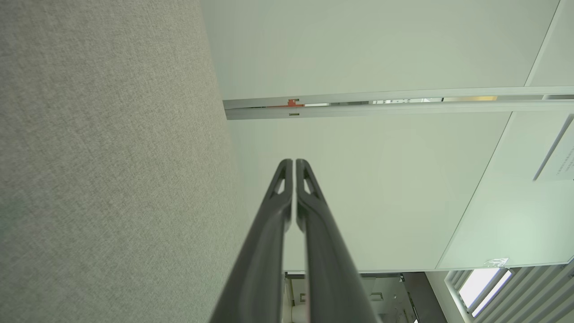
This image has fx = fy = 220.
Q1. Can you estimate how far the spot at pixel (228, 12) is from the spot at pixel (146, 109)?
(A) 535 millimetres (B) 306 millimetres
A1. (A) 535 millimetres

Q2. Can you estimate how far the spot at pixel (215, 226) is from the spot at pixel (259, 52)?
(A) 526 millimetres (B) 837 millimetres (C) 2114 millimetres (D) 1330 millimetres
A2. (A) 526 millimetres

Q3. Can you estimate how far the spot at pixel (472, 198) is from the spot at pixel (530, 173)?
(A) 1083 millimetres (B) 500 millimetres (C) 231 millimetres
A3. (C) 231 millimetres

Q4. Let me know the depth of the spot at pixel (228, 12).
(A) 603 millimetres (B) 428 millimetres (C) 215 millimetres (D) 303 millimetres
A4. (A) 603 millimetres

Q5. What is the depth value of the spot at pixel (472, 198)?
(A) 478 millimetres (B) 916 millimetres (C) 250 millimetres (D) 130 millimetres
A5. (B) 916 millimetres

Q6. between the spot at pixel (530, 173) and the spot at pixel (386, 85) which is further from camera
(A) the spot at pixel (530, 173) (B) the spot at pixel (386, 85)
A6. (A) the spot at pixel (530, 173)

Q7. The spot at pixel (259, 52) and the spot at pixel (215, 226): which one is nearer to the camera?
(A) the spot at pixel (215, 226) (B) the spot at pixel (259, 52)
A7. (A) the spot at pixel (215, 226)

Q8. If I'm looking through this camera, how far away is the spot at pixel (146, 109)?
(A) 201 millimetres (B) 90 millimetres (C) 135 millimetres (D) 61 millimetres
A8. (A) 201 millimetres

